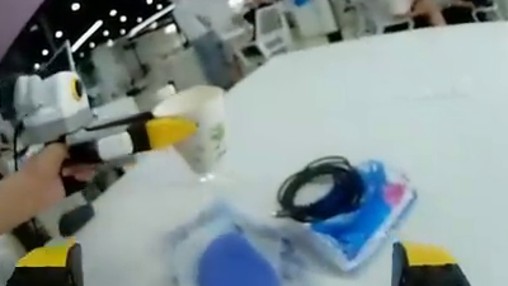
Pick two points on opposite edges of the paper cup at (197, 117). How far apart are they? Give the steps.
Real span ≈ 8.8 cm
Edges: (181, 92), (222, 156)
Apparent span = sqrt((222 - 181)^2 + (156 - 92)^2) = 76 px
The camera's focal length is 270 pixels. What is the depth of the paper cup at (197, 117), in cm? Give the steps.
Distance from the camera = focal length * real span / apparent span = 270 * 8.8 / 76 = 31.3 cm
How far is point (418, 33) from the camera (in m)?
0.77
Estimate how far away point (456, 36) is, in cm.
61.6
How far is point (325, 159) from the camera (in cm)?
36.4
